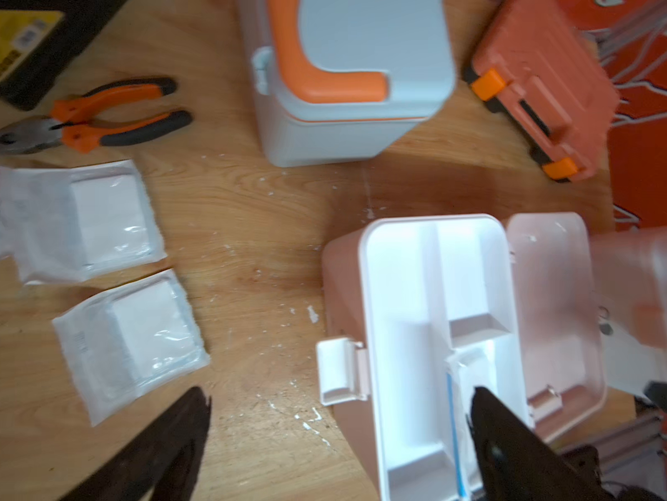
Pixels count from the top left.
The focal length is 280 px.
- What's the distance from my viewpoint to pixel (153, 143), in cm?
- 28.9 cm
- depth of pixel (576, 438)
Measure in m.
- 0.469 m
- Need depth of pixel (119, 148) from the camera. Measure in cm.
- 28.0 cm
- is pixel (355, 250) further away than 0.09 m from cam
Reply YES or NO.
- YES
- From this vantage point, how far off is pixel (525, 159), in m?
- 0.469 m
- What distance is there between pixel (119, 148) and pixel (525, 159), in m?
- 0.576 m
